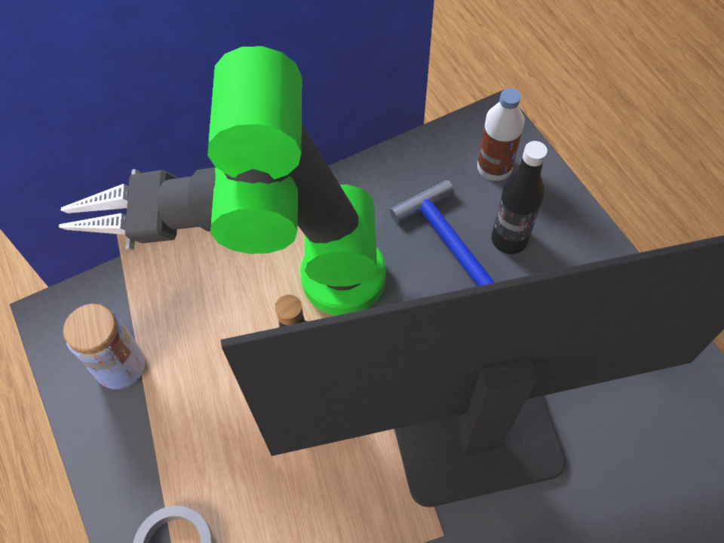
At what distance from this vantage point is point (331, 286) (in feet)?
3.75

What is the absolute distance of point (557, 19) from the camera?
2491mm

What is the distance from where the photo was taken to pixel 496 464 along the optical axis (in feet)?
3.41

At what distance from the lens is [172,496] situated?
1.04m

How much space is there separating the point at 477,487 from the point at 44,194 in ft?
3.13

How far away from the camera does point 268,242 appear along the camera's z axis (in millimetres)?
903

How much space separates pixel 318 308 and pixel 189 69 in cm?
51.5

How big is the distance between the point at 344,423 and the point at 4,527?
1243mm

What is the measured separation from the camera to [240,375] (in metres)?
0.70

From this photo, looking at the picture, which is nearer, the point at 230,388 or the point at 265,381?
the point at 265,381

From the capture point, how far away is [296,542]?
100.5 cm

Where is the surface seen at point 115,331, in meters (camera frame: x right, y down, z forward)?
(-0.329, 0.080, 1.007)

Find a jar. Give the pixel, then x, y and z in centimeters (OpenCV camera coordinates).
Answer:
(104,346), at (-34.0, 9.9, 99.7)

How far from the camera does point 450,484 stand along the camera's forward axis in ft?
3.37

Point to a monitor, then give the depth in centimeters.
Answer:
(480,365), 81.5 centimeters

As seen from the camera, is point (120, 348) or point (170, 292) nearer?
point (120, 348)

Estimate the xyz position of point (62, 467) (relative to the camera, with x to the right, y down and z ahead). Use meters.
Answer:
(-0.715, 0.470, 1.805)

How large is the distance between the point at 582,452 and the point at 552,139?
4.538 ft
